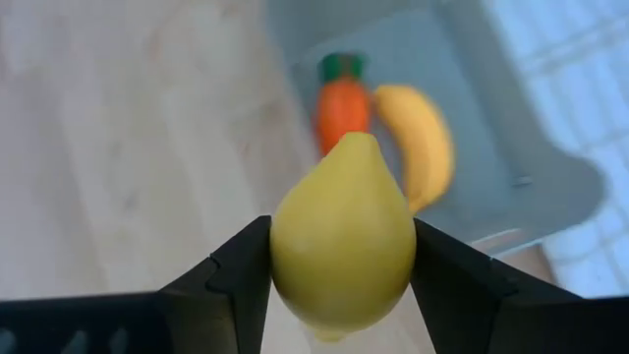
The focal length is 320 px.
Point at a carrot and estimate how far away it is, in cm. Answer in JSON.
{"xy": [342, 111], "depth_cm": 21.7}
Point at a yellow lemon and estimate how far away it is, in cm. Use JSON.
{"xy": [342, 241], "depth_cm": 7.9}
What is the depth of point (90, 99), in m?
0.280
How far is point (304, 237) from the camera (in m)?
0.081
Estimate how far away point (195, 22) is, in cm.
27.7
